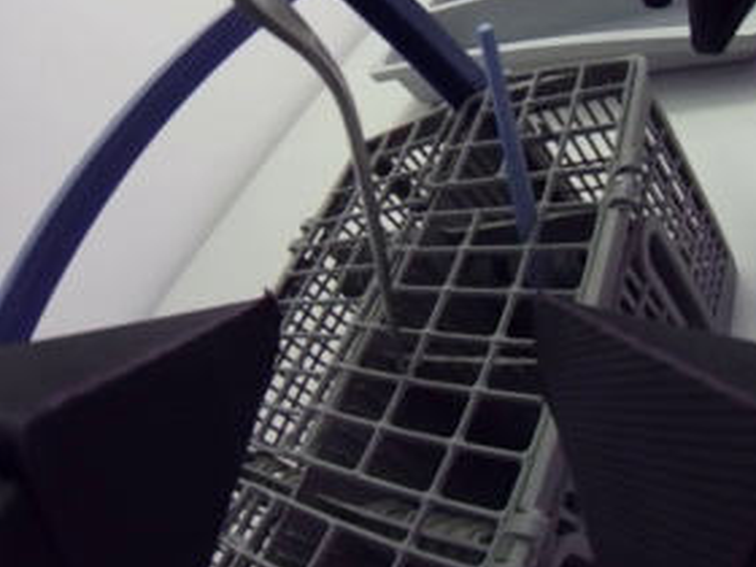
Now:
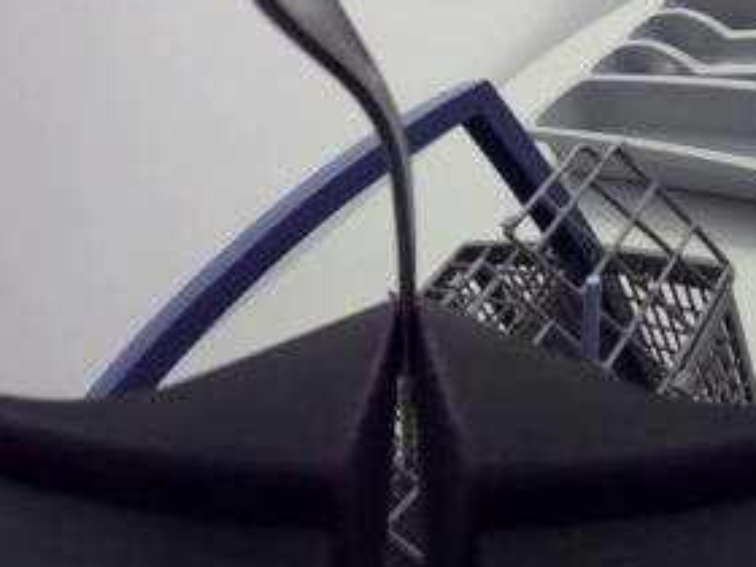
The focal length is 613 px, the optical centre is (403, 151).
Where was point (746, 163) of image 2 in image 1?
[593, 37]
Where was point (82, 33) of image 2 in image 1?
out of view
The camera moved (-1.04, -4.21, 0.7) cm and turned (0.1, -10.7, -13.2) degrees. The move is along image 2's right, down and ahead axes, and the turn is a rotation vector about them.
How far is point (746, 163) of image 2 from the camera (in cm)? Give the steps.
Match in image 1: (593, 37)
Lens distortion: too large to triangulate
Depth by eye ~ 33.6 cm
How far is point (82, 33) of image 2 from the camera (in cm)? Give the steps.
Match in image 1: out of view, so can't triangulate
Depth by eye ~ 61.0 cm
